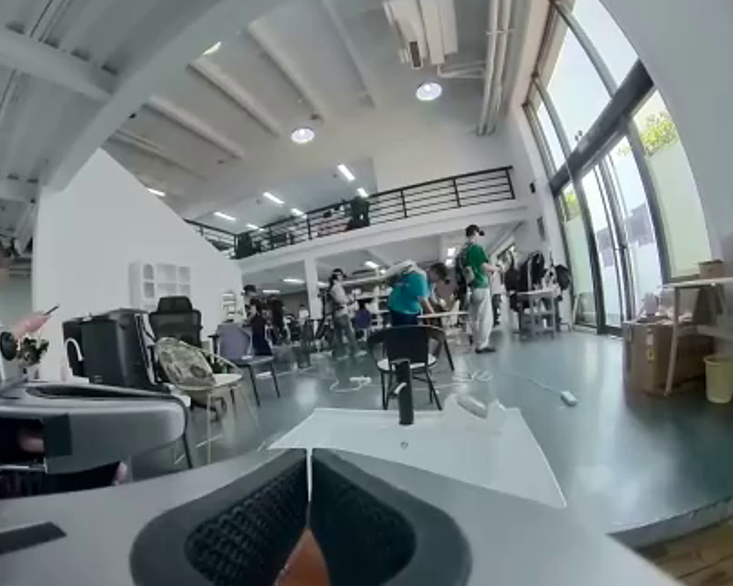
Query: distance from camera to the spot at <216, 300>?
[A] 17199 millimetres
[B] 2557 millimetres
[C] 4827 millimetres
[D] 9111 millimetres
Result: C
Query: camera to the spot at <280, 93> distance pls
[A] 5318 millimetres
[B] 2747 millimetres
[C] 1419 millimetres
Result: A
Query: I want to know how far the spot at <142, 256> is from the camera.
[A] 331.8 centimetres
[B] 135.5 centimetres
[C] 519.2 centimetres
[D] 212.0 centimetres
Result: A
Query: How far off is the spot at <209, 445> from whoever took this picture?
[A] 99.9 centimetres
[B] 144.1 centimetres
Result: B
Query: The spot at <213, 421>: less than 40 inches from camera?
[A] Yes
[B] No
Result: B
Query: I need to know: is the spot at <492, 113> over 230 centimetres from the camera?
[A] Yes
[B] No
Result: A
